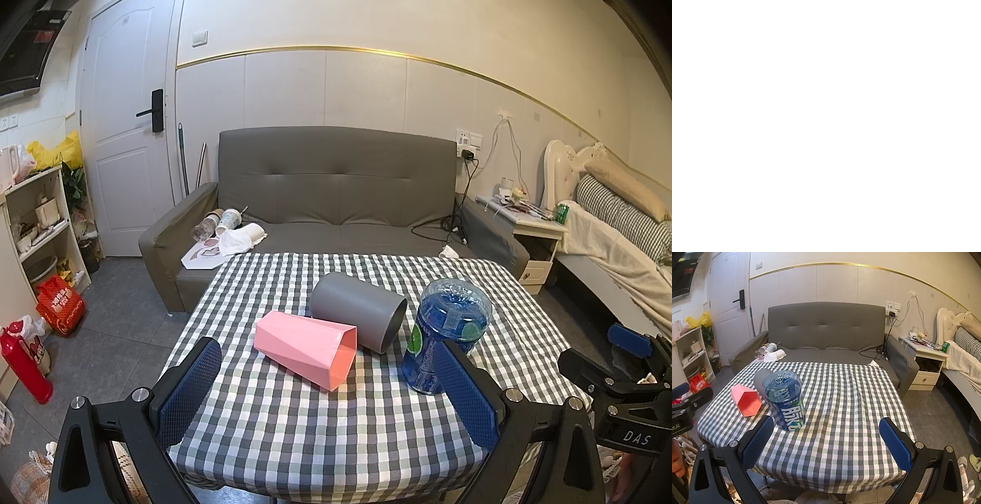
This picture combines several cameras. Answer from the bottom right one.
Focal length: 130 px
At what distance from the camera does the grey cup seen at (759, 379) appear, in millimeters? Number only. 296
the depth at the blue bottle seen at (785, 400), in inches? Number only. 7.8
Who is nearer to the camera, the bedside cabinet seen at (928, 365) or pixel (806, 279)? pixel (806, 279)
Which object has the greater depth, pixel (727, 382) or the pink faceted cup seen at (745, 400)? pixel (727, 382)
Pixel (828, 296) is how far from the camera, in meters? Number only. 1.059
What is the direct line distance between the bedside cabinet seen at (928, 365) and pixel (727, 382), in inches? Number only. 97.9
